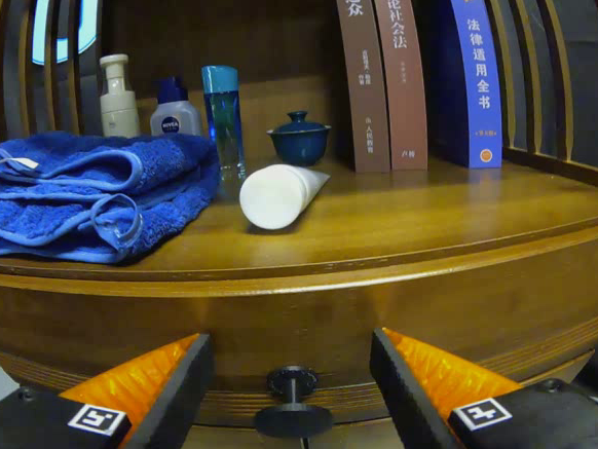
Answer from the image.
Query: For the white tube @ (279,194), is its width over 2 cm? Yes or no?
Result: yes
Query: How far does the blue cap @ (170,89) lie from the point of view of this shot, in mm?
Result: 353
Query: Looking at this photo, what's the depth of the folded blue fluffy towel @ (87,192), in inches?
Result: 6.4
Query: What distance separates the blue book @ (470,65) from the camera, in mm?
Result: 269
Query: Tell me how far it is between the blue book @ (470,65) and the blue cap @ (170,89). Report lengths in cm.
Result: 32.5
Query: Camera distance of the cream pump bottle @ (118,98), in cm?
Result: 33.0
